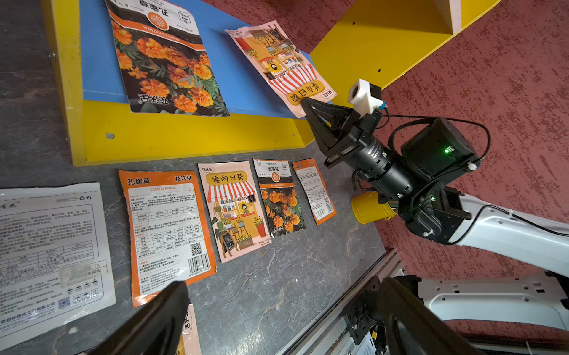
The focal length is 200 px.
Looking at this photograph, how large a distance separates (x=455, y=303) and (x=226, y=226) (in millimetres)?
429

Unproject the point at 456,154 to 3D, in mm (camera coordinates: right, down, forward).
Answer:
(211, -24, 242)

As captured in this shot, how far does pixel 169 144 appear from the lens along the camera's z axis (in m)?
0.344

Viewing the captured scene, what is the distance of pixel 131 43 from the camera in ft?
0.713

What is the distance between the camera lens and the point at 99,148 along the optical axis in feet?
0.906

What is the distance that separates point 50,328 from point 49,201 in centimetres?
12.7

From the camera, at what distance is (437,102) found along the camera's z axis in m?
0.644

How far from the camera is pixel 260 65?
1.033 feet

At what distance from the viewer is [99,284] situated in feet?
0.764

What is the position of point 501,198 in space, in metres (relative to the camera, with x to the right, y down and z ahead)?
(0.614, 0.057, 0.558)

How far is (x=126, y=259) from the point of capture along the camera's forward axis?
25.9 centimetres

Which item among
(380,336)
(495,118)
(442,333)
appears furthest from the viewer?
(495,118)

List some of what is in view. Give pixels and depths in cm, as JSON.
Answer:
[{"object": "pink seed bag", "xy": [283, 64], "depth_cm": 33.3}, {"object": "marigold bag", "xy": [163, 58], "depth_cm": 23.6}]

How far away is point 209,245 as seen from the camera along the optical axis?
1.082ft

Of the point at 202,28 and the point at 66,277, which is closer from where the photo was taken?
the point at 66,277

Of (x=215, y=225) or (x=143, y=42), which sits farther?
(x=215, y=225)

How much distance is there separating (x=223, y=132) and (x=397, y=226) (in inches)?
27.47
